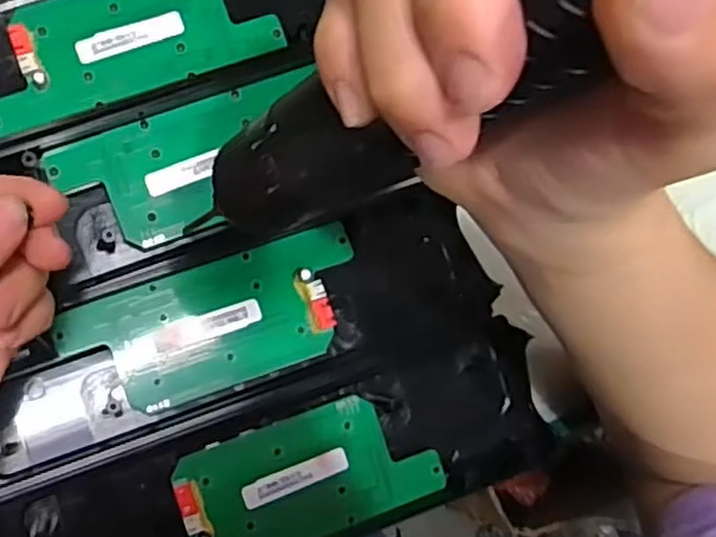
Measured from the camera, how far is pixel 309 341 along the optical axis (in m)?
0.317

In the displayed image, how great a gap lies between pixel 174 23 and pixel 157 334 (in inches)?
5.53

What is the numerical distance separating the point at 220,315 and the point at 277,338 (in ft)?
0.090

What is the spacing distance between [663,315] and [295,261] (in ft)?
0.472

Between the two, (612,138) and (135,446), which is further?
(135,446)

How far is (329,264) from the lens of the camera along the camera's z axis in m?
0.330

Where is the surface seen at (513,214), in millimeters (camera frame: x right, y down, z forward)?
(38, -13, 201)

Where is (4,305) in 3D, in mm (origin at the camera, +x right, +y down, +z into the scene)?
(-118, 12, 219)

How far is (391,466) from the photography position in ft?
1.058

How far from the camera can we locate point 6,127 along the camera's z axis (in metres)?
0.289

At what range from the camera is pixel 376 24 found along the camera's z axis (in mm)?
151

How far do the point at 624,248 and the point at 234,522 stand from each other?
18.5 cm

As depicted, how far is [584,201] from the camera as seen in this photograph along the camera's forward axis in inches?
6.95

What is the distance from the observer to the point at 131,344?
0.292m

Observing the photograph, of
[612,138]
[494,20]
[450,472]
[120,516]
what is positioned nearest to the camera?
[494,20]

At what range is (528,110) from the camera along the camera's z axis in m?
0.175

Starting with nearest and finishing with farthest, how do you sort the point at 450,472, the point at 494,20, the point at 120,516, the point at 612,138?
the point at 494,20, the point at 612,138, the point at 120,516, the point at 450,472

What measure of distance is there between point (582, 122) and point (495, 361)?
20.4cm

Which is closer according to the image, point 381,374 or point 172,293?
point 172,293

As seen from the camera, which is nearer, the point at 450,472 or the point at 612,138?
the point at 612,138

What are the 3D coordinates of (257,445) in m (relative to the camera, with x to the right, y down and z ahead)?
(-0.044, 0.077, 0.302)

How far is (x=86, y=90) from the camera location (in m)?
0.304

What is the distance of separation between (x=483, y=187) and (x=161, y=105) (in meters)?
0.175
